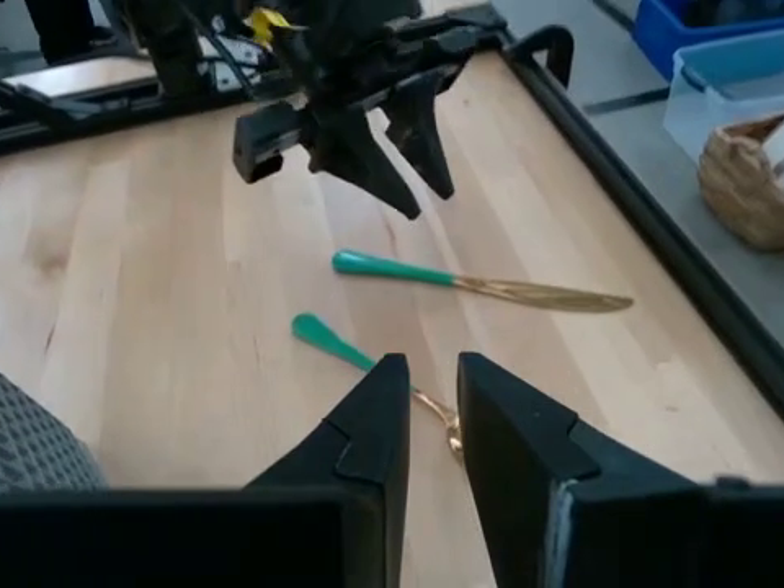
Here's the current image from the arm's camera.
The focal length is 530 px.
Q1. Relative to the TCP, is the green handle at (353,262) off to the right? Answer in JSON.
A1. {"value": false}

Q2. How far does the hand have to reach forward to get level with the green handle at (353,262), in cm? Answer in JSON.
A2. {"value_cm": 32.1}

